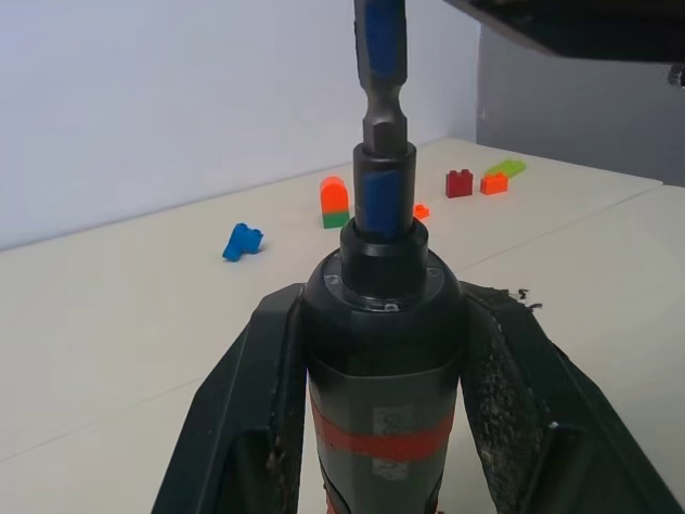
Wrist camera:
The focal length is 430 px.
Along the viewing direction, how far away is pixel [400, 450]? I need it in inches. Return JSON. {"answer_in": 3.4}
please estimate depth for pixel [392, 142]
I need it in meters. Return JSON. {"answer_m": 0.071}
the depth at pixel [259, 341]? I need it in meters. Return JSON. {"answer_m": 0.072}
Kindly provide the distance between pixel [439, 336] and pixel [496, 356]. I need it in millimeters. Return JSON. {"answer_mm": 11}
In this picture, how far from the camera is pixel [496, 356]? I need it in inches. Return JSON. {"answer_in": 2.8}
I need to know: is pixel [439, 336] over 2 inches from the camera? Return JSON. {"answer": true}
